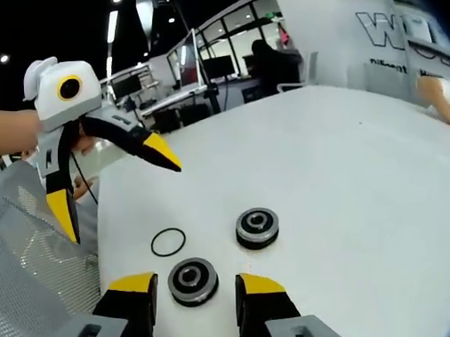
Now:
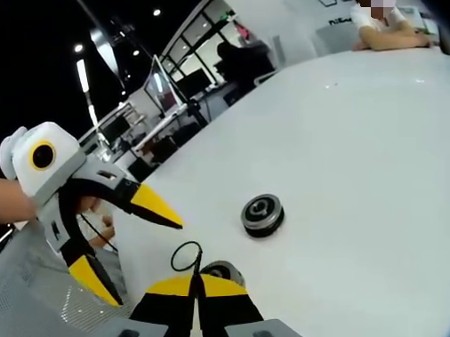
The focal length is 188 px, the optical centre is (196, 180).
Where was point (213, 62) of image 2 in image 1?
[244, 54]
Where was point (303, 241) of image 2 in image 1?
[289, 266]
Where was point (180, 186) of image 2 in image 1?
hidden
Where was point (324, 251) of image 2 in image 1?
[306, 282]
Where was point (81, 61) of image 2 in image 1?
[115, 12]
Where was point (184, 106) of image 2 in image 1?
[204, 87]
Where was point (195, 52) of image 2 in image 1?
[229, 38]
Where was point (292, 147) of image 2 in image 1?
[301, 167]
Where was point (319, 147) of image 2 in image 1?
[328, 178]
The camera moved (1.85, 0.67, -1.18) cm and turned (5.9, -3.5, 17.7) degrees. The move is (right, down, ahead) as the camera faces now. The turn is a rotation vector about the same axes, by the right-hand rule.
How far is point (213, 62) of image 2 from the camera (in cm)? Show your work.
Same point in image 1: (244, 54)
Lens distortion: too large to triangulate
Depth by eye ~ 330.6 cm
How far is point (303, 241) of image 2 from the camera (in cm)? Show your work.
Same point in image 1: (289, 266)
Lens distortion: too large to triangulate
Depth by eye ~ 13.5 cm
